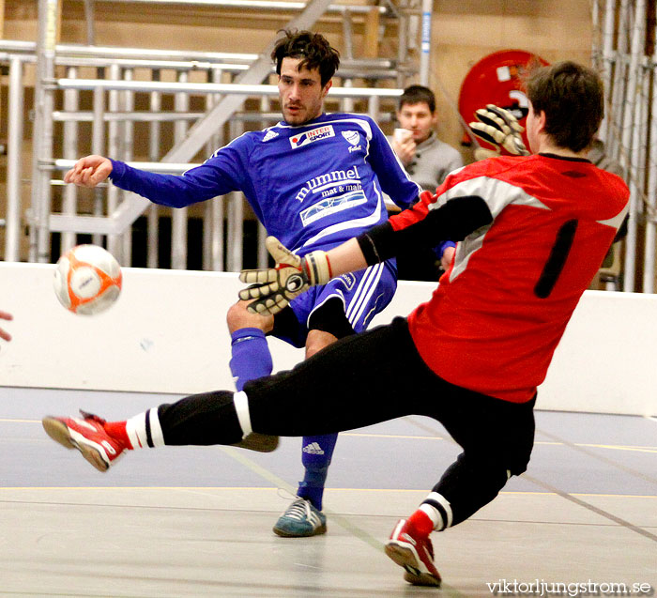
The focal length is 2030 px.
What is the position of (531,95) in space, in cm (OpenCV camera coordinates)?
(61, -61, 612)

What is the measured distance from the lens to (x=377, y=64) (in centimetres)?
1725

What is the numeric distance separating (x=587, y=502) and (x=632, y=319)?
5.51 metres

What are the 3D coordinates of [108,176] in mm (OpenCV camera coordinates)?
(-869, -485, 8023)

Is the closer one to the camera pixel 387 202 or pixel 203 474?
pixel 203 474

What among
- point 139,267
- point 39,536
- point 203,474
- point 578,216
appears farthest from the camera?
point 139,267

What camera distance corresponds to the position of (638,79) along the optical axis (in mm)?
16891

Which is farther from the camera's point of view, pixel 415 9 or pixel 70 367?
pixel 415 9

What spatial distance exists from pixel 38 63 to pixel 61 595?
9420mm

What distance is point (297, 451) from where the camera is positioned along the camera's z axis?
37.1 feet

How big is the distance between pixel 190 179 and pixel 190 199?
4.0 inches

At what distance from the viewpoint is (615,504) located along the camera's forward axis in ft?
30.9

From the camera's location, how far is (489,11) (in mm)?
18984

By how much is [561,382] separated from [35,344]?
12.5ft

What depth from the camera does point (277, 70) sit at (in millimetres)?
8609

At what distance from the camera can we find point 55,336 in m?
14.4

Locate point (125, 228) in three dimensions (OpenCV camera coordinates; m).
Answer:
(-1.47, -0.51, 14.75)

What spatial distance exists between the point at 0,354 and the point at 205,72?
4.01 metres

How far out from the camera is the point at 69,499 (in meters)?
8.41

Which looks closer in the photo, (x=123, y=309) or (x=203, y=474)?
(x=203, y=474)

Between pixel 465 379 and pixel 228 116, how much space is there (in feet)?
29.4

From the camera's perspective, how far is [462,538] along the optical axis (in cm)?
794

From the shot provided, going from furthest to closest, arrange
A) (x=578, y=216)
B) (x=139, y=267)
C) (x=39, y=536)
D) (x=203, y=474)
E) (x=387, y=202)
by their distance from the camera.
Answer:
1. (x=139, y=267)
2. (x=387, y=202)
3. (x=203, y=474)
4. (x=39, y=536)
5. (x=578, y=216)
